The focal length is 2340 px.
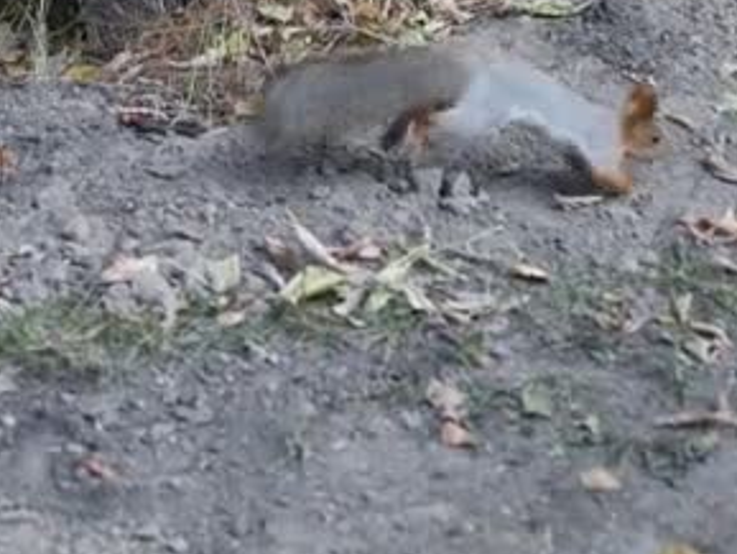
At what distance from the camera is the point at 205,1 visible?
5205mm

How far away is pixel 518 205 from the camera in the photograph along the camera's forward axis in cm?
439

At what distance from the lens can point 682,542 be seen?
11.6 ft

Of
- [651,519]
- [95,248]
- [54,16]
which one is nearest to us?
[651,519]

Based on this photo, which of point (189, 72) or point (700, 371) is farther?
point (189, 72)

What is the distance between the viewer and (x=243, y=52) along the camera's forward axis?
16.5ft

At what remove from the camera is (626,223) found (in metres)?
4.34

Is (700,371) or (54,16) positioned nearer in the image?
(700,371)

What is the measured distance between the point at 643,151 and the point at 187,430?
4.01ft

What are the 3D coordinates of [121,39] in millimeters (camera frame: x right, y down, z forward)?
(-544, -522, 5129)

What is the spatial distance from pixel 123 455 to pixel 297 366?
0.36 m

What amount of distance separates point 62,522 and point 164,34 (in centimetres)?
179

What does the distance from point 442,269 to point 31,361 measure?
2.48 ft

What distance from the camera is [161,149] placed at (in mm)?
4619

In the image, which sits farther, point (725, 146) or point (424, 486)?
point (725, 146)

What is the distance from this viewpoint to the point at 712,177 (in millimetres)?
4503

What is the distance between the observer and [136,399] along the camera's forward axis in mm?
3856

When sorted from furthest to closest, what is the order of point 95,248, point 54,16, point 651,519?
point 54,16 → point 95,248 → point 651,519

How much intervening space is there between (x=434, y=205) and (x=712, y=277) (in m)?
0.54

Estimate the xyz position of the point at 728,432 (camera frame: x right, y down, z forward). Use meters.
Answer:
(0.57, 0.25, 3.78)

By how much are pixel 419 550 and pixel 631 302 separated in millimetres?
770

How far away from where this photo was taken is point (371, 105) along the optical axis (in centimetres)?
445

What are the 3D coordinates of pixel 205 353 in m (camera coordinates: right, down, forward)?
(-0.28, 0.13, 3.96)
